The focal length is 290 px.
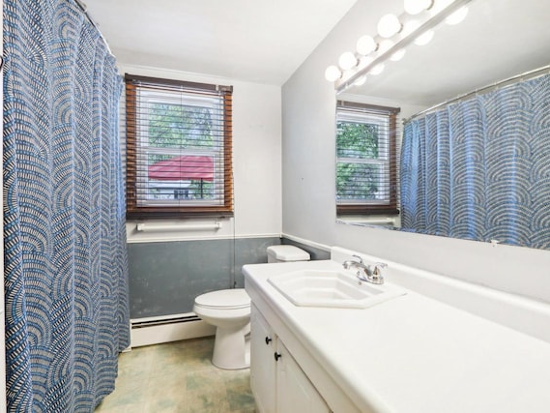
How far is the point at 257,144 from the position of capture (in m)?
2.52

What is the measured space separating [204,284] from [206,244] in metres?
0.33

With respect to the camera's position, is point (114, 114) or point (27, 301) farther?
point (114, 114)

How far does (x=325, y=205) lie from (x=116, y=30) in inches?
66.1

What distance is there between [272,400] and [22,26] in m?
1.61

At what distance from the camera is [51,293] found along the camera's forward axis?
1.10 m

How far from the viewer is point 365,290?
116 centimetres

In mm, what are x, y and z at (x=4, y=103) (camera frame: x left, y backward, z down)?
(797, -867, -305)

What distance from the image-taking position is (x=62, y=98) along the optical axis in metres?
1.20

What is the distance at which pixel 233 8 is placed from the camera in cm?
157

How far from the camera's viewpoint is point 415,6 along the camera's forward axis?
1115 millimetres

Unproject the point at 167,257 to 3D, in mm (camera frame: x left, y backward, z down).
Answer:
(850, -2314, 406)

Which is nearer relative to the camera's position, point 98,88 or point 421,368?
point 421,368

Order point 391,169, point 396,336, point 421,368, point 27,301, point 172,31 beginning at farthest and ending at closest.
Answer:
point 172,31, point 391,169, point 27,301, point 396,336, point 421,368

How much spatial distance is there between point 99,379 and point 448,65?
2.22m

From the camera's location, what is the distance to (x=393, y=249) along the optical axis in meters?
1.32

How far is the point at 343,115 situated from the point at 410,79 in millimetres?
445

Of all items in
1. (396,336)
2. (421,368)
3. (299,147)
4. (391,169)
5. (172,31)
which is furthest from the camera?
(299,147)

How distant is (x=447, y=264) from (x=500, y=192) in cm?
32

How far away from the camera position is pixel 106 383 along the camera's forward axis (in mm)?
1627

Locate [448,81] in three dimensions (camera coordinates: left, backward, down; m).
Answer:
(-0.65, -1.07, -0.47)

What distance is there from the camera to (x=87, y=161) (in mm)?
1427
